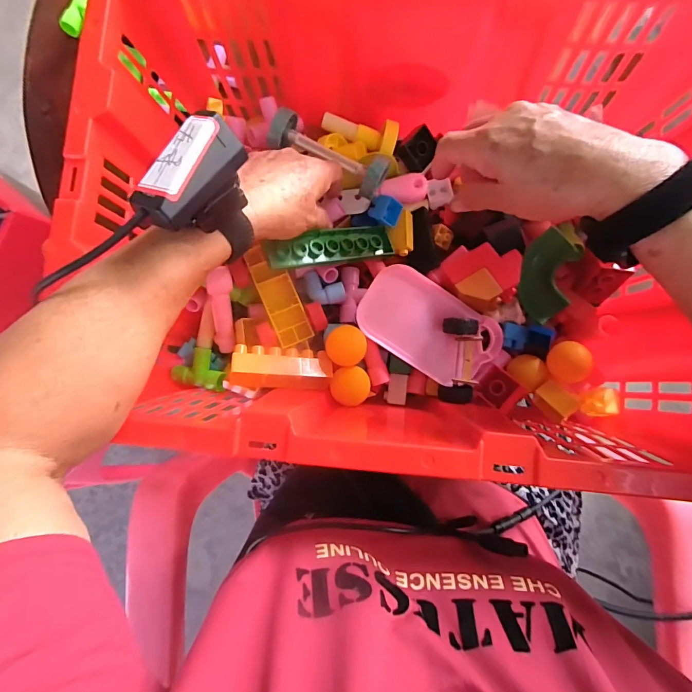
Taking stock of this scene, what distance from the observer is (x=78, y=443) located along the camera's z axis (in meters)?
0.22

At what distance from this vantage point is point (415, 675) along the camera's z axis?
0.20m

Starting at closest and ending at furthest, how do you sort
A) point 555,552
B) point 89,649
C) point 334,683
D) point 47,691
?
point 47,691
point 89,649
point 334,683
point 555,552

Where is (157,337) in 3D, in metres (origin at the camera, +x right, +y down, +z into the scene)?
(-0.121, -0.005, 0.254)

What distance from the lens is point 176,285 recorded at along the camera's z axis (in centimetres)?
25.3

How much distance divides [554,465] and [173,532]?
0.34 m

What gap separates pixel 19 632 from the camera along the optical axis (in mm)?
151

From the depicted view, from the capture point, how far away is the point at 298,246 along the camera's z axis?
0.35 m

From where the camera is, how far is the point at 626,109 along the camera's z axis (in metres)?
0.35

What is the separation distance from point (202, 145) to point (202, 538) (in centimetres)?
89.9

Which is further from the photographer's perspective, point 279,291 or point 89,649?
point 279,291

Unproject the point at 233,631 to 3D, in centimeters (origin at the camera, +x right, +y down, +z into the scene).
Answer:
(-5.8, 14.7, 20.5)

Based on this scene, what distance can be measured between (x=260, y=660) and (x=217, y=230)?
0.24 m

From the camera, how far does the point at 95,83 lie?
28.4 centimetres

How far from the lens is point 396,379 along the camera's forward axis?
0.39 m

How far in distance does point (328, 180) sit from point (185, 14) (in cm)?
17.3

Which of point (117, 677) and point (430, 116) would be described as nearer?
point (117, 677)

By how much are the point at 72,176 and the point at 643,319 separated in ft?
1.45

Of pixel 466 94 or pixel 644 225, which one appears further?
pixel 466 94

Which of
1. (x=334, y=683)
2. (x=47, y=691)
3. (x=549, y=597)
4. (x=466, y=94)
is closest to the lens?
(x=47, y=691)

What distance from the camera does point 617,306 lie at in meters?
0.35

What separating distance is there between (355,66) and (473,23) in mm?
99

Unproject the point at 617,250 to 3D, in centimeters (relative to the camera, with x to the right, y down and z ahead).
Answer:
(15.7, -5.5, 22.9)
